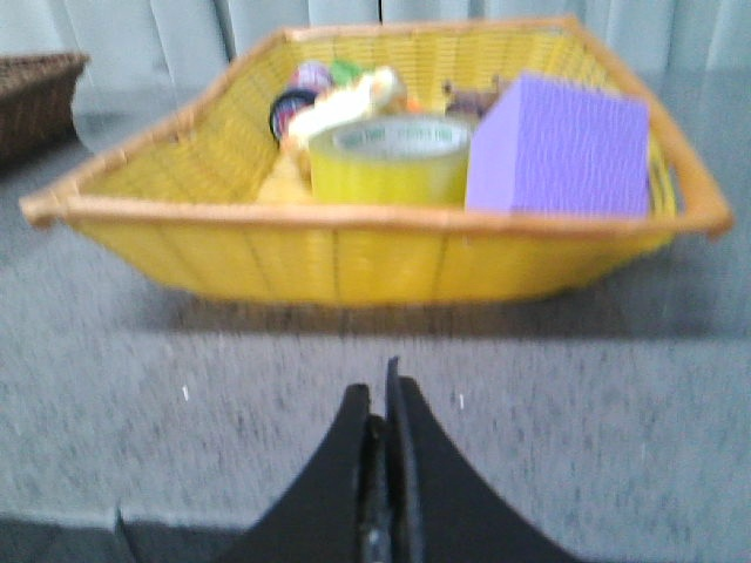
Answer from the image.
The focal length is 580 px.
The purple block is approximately 3.1 in in width.
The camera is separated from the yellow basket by 15.4 in.
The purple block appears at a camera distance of 9.7 in.
